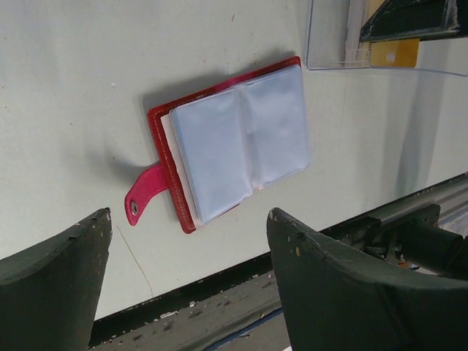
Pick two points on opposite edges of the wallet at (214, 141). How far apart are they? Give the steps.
Actual size ≈ 9.8 cm
Opposite edges: (196, 93), (238, 204)
Size in the image = sqrt((238 - 196)^2 + (204 - 93)^2) = 119 px
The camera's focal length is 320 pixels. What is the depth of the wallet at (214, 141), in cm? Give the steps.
Distance from the camera = focal length * actual size / size in the image = 320 * 9.8 / 119 = 26.4 cm
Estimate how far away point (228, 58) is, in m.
0.249
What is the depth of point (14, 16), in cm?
17.0
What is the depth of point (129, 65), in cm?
20.9
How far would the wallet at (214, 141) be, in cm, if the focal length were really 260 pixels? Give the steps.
Distance from the camera = focal length * actual size / size in the image = 260 * 9.8 / 119 = 21.4 cm
